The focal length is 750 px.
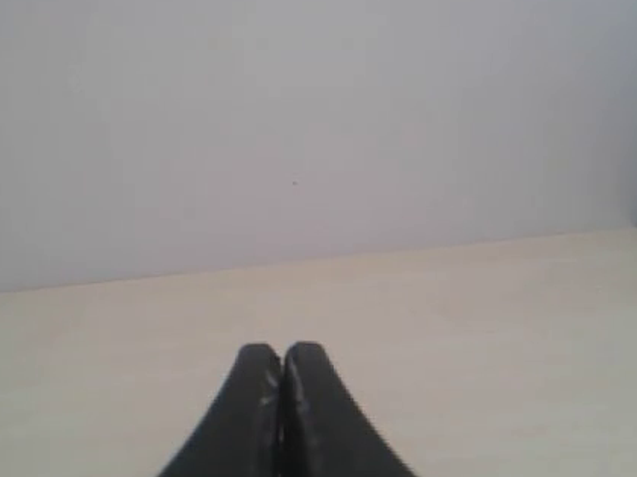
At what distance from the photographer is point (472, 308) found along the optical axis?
63.8 cm

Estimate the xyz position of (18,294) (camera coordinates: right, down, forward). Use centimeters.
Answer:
(-27.5, 5.1, 68.0)

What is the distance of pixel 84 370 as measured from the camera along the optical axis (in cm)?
56.2

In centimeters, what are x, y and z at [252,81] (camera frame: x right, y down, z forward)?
(-5.6, -13.4, 62.7)

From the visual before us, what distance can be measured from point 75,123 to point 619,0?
47.5 centimetres

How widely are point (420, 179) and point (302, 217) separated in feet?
0.382

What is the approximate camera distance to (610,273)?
694mm

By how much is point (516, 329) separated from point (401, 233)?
0.165 metres

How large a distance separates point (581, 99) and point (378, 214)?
210 mm

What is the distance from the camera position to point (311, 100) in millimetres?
645

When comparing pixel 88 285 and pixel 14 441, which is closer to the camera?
pixel 14 441

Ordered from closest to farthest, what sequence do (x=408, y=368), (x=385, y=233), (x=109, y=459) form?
1. (x=109, y=459)
2. (x=408, y=368)
3. (x=385, y=233)

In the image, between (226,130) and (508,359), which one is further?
(226,130)

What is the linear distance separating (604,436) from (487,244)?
0.296 metres

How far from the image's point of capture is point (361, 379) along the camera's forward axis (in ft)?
1.787

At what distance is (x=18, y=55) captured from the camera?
1.914 feet

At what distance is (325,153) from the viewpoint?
2.209 ft

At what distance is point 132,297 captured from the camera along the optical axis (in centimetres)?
66.9

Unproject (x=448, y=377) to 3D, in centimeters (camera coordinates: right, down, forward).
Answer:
(9.1, 9.8, 54.6)

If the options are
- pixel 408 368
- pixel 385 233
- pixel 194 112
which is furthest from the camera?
pixel 385 233

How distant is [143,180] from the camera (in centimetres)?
65.7

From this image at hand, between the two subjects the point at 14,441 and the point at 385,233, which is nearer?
the point at 14,441

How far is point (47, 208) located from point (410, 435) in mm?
374
